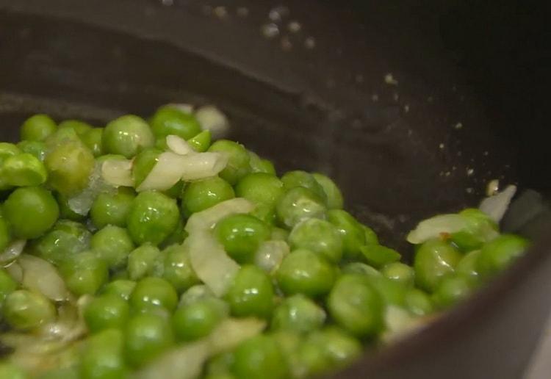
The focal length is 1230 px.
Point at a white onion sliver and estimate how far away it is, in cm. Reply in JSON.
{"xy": [217, 214], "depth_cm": 18.5}
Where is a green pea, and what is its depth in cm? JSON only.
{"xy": [356, 305], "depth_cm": 16.3}
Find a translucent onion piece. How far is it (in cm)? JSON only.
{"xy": [436, 228], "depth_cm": 18.5}
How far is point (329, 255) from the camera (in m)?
0.177
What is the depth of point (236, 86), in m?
0.209
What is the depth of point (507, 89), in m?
0.185
